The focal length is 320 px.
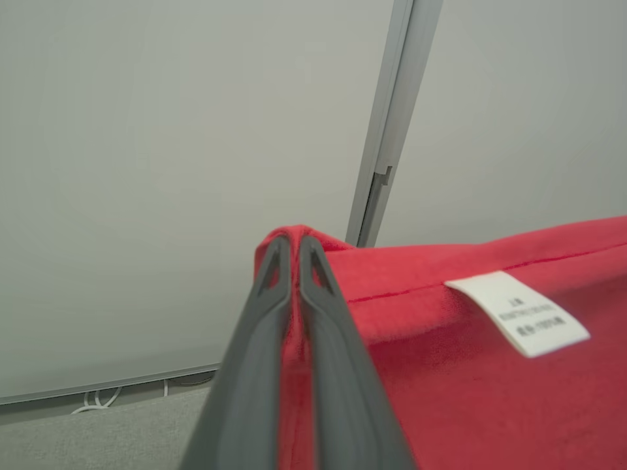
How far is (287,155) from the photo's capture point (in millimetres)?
483

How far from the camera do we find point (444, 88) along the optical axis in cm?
49.3

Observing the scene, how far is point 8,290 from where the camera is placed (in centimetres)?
47.7

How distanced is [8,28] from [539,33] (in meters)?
0.715

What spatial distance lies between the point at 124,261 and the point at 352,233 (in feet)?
1.282

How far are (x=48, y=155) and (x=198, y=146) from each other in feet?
0.624

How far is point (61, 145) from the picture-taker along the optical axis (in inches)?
15.47

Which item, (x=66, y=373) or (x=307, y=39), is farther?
(x=66, y=373)

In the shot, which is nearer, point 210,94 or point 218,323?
point 210,94

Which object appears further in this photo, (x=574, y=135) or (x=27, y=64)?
(x=574, y=135)

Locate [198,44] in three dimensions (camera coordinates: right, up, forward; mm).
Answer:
(-140, 233, 376)

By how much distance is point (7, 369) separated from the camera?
1.811ft

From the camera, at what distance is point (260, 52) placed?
0.399 metres

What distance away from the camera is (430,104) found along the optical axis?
0.503m

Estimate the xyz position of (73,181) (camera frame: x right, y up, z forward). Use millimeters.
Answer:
(-329, 73, 420)

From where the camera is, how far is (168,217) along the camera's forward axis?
48.5 cm

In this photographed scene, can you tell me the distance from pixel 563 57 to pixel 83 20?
2.299 feet

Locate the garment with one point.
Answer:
(540, 405)
